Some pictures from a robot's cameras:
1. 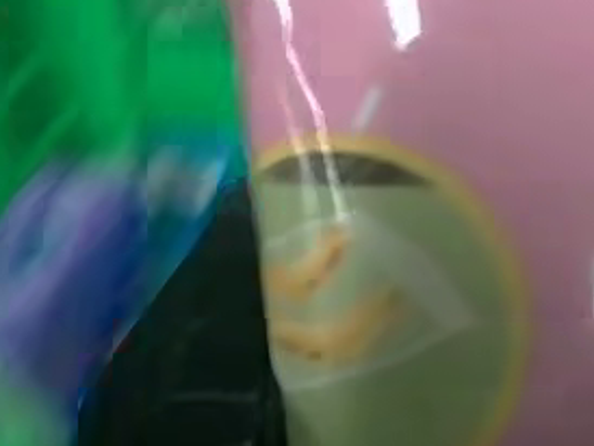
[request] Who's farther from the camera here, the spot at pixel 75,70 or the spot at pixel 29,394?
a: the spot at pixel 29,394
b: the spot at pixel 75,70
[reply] b: the spot at pixel 75,70
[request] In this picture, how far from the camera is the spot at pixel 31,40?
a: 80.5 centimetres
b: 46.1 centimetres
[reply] b: 46.1 centimetres
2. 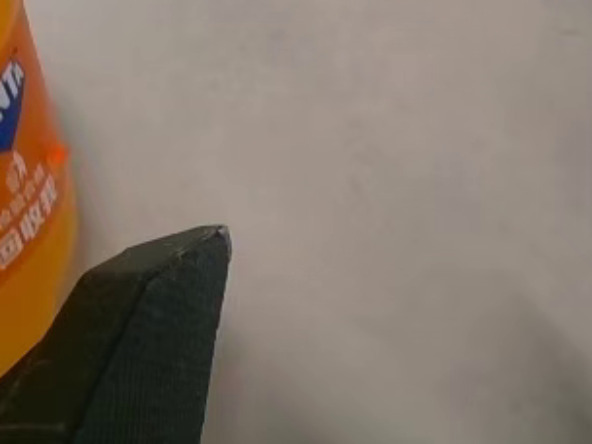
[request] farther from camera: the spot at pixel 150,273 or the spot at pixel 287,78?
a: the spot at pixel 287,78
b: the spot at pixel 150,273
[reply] a: the spot at pixel 287,78
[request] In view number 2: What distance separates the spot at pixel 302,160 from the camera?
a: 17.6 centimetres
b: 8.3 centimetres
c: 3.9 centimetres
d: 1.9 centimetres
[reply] a: 17.6 centimetres
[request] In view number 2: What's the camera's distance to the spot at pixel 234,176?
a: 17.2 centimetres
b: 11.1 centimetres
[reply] a: 17.2 centimetres
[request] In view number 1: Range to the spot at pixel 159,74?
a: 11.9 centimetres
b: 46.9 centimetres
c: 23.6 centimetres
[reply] b: 46.9 centimetres
